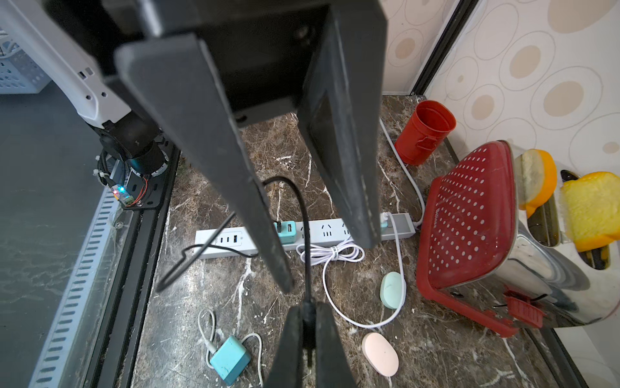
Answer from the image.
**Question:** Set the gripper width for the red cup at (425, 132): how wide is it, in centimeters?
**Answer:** About 8.6cm across.

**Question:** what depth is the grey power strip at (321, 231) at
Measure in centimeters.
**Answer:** The camera is 42.3cm from the grey power strip at (321, 231).

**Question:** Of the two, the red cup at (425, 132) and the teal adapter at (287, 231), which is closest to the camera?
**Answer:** The teal adapter, it seems.

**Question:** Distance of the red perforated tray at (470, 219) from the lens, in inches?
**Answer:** 13.4in.

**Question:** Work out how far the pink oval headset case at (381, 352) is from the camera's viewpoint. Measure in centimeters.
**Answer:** Roughly 34.4cm from the viewpoint.

